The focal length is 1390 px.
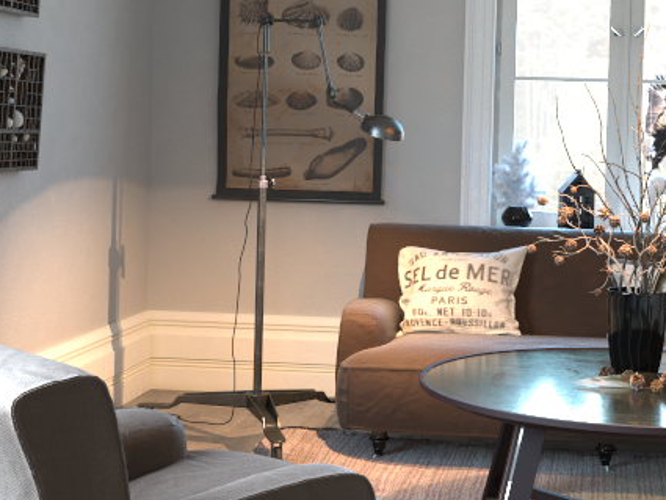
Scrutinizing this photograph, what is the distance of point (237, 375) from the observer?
6.42 m

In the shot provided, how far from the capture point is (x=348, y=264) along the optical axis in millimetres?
6327

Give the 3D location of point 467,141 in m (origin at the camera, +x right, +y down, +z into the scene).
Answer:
(0.60, -0.48, 6.14)

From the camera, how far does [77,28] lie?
550 centimetres

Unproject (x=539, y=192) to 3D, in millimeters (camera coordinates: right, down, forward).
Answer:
(910, -254, 6068)

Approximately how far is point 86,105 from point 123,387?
4.14 ft

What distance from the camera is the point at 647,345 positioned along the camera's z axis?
3986mm

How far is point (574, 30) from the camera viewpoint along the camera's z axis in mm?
6099

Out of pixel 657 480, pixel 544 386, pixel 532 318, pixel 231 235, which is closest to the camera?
pixel 544 386

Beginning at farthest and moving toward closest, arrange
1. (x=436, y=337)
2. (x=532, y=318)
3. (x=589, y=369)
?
1. (x=532, y=318)
2. (x=436, y=337)
3. (x=589, y=369)

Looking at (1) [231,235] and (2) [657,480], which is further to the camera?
(1) [231,235]

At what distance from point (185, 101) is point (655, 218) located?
2.19 meters

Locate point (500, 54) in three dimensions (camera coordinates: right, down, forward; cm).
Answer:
(75, -88, 618)

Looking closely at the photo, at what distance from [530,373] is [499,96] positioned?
2283 mm

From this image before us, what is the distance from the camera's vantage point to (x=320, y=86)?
6246 millimetres

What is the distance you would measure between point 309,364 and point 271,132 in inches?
41.8

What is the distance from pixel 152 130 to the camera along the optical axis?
21.1ft

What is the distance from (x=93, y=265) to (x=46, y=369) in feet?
11.3

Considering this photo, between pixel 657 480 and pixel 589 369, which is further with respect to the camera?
pixel 657 480

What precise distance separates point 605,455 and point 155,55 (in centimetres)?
281

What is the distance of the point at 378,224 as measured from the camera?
226 inches

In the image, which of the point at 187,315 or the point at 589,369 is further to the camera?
the point at 187,315

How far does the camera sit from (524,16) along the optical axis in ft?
20.1
